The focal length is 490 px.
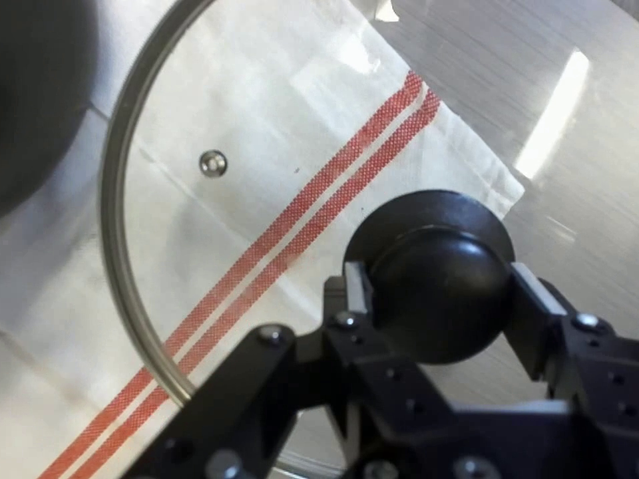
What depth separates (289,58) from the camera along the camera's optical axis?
25.3cm

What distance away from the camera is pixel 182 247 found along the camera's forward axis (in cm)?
27.6

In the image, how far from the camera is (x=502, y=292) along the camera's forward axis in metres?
0.141

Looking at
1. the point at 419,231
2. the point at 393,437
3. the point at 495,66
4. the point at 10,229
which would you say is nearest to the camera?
the point at 393,437

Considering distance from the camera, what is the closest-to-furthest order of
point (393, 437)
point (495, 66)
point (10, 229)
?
point (393, 437) → point (495, 66) → point (10, 229)

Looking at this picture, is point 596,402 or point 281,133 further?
point 281,133

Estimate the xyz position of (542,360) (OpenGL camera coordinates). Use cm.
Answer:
(6.2, -3.4, -13.3)

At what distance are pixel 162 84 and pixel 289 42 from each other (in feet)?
0.231

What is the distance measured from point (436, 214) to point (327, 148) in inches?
4.78

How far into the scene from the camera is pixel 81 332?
297mm

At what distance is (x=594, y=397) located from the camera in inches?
3.54

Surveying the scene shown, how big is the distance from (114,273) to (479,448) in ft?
0.601

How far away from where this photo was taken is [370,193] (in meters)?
0.262

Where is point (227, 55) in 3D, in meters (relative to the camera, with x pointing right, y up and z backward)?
(-0.047, 0.095, -0.254)

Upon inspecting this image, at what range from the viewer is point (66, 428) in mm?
311

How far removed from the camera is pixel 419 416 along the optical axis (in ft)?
0.284

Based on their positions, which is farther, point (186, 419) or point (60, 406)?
point (60, 406)

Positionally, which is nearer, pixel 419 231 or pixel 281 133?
pixel 419 231

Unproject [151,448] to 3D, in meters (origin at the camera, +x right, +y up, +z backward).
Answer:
(-0.029, -0.037, -0.087)

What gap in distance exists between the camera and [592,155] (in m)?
0.250

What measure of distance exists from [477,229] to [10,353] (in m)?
0.291

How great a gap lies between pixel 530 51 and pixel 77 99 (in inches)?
9.00

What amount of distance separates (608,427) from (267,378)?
0.064m
